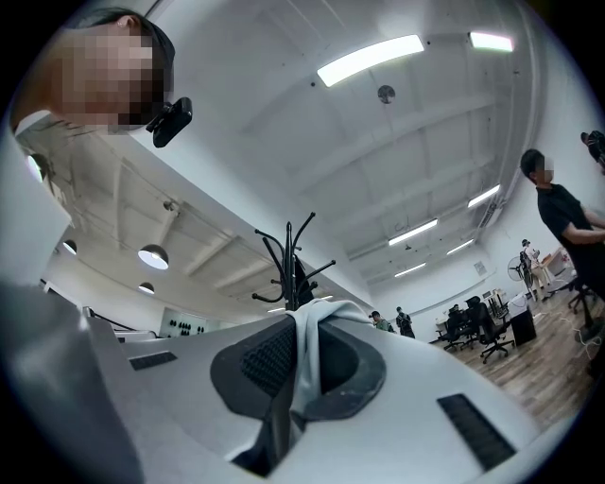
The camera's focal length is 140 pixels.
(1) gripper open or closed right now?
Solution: Looks mostly closed
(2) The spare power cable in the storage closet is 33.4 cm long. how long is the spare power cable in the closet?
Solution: 33.4 cm
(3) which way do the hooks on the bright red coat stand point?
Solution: The coat stand is black, not red, and its hooks branch outward and up.
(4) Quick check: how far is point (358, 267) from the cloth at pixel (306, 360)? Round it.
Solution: 5.0 m
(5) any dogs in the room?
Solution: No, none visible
